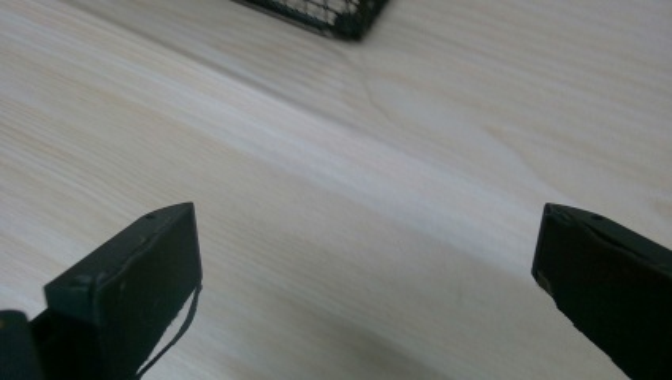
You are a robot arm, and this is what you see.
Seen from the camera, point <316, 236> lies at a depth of 15.5 cm.
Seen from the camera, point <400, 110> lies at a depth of 18.4 cm.
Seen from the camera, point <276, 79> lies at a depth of 18.9 cm.
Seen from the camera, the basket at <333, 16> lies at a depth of 20.5 cm.
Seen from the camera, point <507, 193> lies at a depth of 16.7 cm.
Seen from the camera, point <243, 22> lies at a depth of 20.4 cm.
